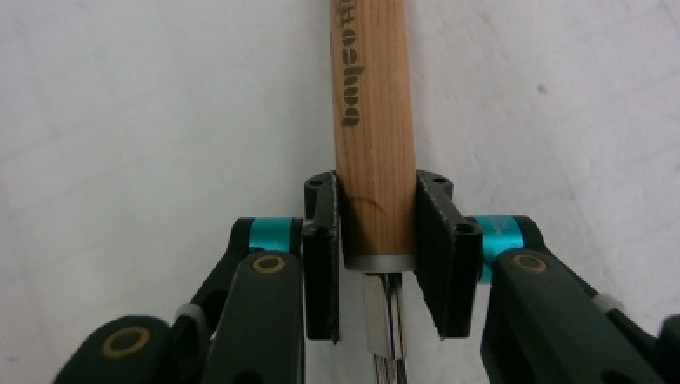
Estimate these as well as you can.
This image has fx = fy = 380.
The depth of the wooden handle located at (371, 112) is eighty-six millimetres.
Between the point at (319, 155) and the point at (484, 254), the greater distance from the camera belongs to the point at (319, 155).
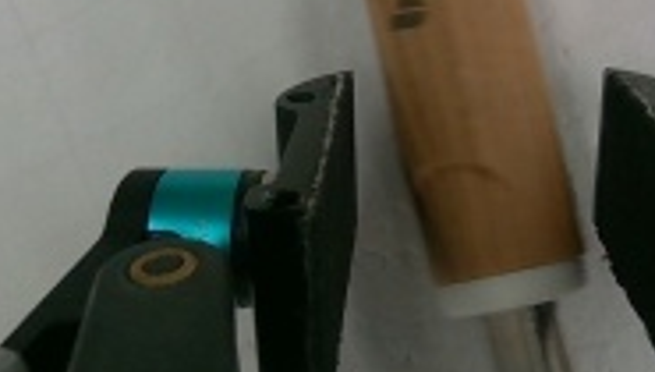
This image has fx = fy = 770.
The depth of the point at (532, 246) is ninety-eight millimetres.
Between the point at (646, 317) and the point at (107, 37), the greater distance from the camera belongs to the point at (107, 37).
